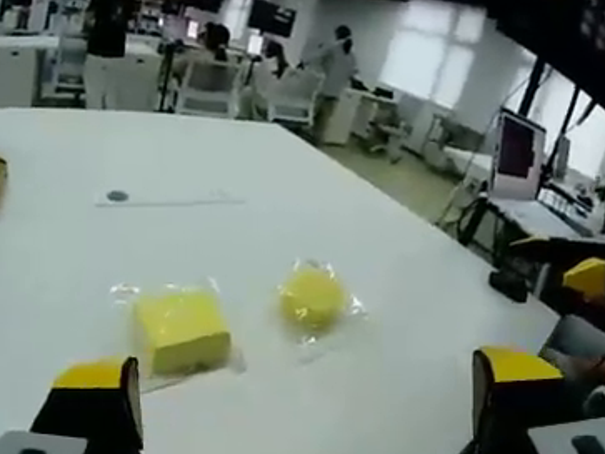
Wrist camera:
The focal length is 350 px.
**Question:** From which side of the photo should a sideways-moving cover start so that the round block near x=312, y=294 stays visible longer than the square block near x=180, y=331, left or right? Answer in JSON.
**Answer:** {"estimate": "left"}

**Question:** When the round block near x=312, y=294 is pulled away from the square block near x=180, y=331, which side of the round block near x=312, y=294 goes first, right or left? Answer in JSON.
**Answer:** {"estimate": "right"}

